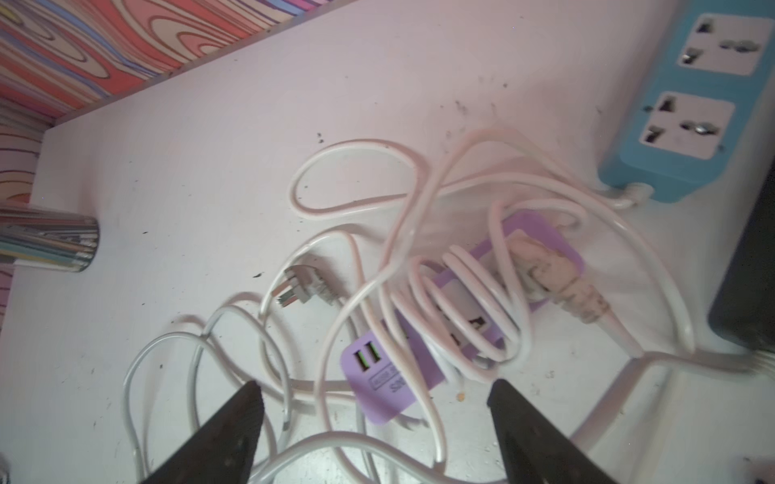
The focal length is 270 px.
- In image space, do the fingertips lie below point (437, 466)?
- No.
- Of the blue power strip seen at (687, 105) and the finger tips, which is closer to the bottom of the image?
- The finger tips.
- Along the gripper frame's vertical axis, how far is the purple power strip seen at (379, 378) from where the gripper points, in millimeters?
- Down 64 mm.
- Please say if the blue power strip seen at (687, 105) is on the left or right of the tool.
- Right.
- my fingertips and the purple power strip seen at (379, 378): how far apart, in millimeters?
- 85 mm.
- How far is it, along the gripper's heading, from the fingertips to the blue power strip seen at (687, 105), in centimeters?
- 12.2 cm.
